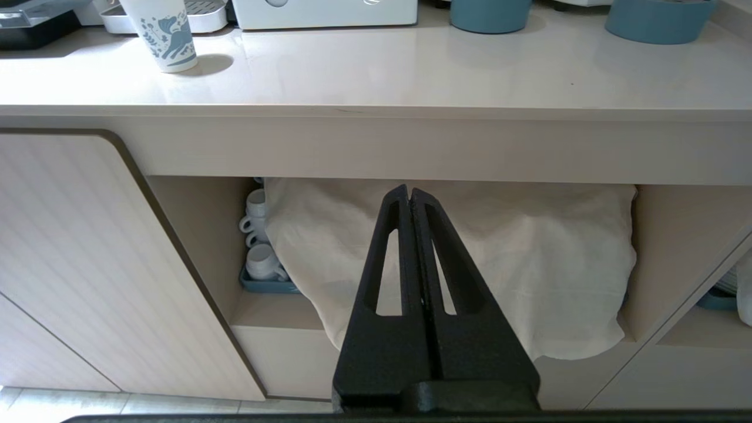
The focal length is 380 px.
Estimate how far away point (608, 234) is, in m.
0.715
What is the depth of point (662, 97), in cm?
42.1
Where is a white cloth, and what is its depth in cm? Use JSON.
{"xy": [544, 231], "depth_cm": 69.2}
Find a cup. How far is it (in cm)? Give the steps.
Position in the image: (157, 16)
Edge pixels: (140, 38), (189, 27)
Apparent span = √((189 − 140)² + (38 − 27)²) = 50 px
True span ≈ 5.9 cm
Distance from the camera = focal length × true span ÷ apparent span = 380 × 5.9 ÷ 50 = 44.8 cm
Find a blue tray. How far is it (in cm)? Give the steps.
Position in the image: (265, 286)
Edge pixels: (239, 276), (292, 293)
Apparent span = √((292 − 239)² + (293 − 276)²) = 56 px
True span ≈ 12.1 cm
Distance from the camera = focal length × true span ÷ apparent span = 380 × 12.1 ÷ 56 = 82.1 cm
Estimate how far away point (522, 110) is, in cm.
41.9
